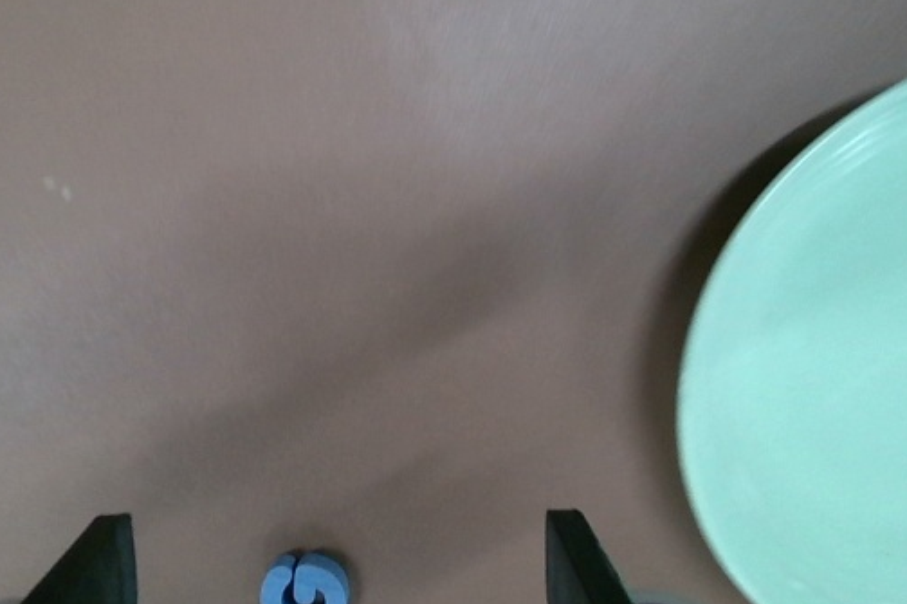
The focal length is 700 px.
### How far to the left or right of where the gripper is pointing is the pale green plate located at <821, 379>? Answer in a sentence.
The left/right gap between the gripper fingers and the pale green plate located at <821, 379> measures 15 cm to the right.

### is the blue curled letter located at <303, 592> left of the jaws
yes

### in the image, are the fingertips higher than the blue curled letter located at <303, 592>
Yes.

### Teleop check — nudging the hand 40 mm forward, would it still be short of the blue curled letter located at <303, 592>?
yes

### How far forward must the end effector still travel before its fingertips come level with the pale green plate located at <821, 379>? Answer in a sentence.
The approach depth from the fingertips to the pale green plate located at <821, 379> is about 6 cm.

